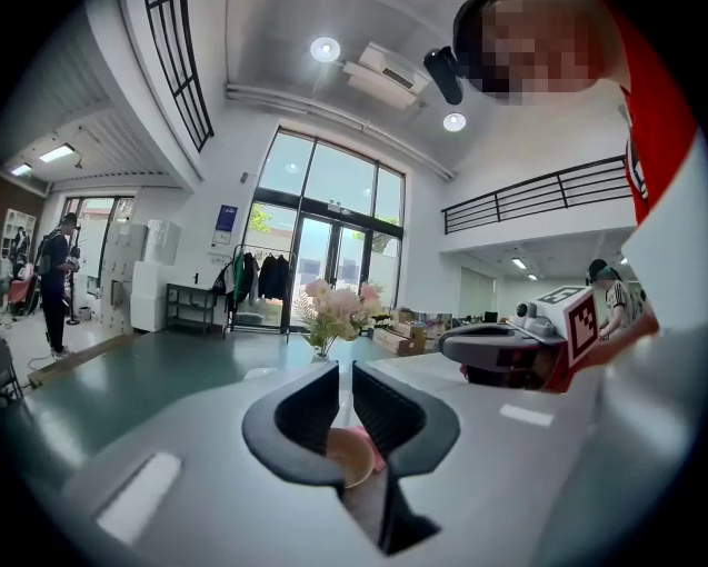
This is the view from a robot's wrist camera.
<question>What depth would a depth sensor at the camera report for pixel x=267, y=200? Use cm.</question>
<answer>285 centimeters</answer>
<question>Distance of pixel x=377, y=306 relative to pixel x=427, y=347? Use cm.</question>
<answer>345 centimeters</answer>
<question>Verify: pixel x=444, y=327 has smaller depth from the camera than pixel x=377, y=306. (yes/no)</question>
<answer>no</answer>
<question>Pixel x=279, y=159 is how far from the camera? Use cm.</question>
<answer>293 centimeters</answer>
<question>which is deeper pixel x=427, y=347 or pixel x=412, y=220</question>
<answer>pixel x=412, y=220</answer>
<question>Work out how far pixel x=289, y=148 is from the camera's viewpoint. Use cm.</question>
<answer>301 centimeters</answer>
